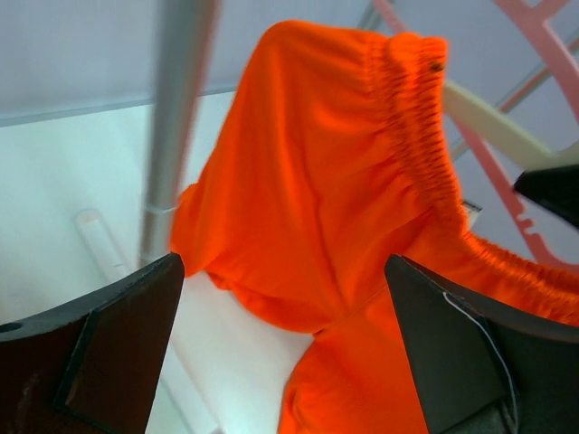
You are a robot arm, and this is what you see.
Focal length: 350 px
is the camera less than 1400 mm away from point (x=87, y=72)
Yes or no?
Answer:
yes
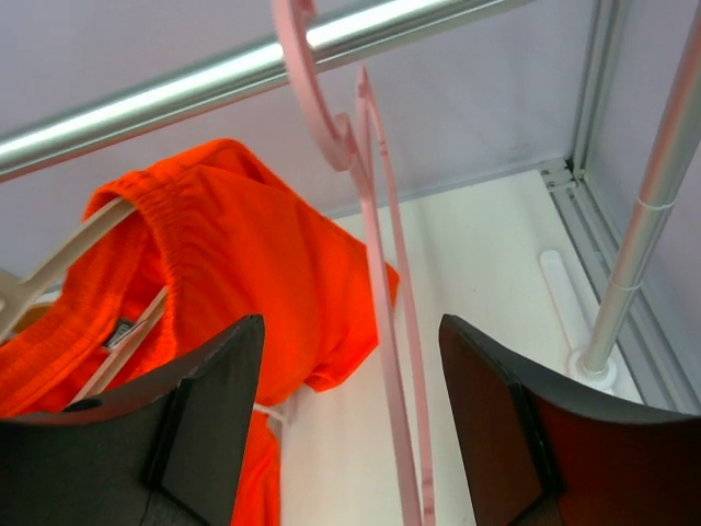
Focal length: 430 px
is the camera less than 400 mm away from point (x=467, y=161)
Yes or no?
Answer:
no
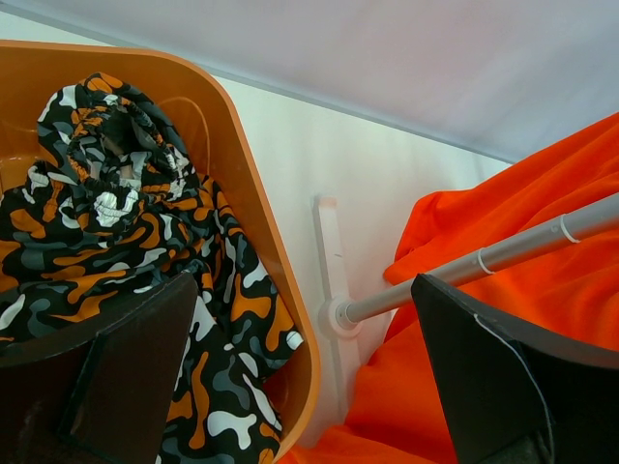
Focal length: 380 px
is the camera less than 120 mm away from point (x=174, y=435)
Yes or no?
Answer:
no
